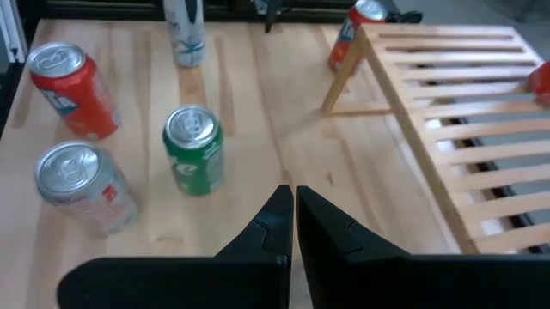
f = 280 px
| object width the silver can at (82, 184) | 6.4 centimetres |
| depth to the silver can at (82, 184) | 24.6 centimetres |
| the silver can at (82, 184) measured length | 12.3 centimetres |
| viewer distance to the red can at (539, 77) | 32.3 centimetres |
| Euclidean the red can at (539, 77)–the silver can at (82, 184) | 50.1 centimetres |
